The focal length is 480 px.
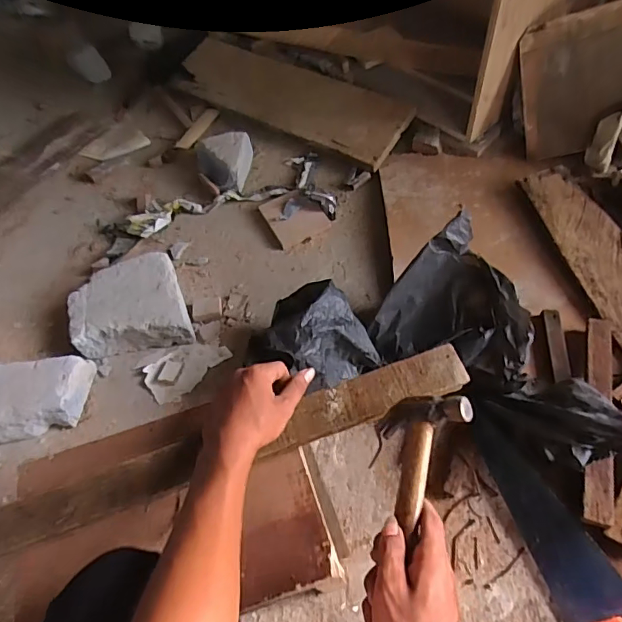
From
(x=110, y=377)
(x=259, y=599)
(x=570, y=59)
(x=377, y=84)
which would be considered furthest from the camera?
(x=377, y=84)

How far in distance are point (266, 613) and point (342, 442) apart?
0.254 meters

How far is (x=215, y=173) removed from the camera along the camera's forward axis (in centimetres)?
108.1

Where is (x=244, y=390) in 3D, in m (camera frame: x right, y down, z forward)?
(-0.069, 0.083, 0.503)

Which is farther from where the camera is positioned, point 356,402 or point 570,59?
point 570,59

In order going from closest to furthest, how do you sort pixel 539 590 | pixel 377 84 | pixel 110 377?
pixel 539 590 < pixel 110 377 < pixel 377 84

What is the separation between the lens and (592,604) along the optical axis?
0.646m

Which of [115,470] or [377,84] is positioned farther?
[377,84]

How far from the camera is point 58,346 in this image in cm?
91.2

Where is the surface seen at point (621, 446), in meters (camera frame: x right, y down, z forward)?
(0.352, 0.154, 0.548)

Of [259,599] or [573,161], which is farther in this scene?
[573,161]

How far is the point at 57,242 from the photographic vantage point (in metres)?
1.039

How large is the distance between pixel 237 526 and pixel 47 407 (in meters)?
0.512

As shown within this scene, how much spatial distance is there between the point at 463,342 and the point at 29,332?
0.796 m

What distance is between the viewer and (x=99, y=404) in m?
0.837

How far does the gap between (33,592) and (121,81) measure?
1.351 meters

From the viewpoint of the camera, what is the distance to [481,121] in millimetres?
1035

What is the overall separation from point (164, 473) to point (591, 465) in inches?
22.14

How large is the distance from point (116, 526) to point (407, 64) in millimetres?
1171

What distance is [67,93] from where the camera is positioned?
139.2 centimetres

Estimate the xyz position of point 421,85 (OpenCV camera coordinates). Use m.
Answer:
(0.275, -0.563, 1.207)

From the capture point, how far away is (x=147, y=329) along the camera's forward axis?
2.755ft

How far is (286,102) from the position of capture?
117.1 cm
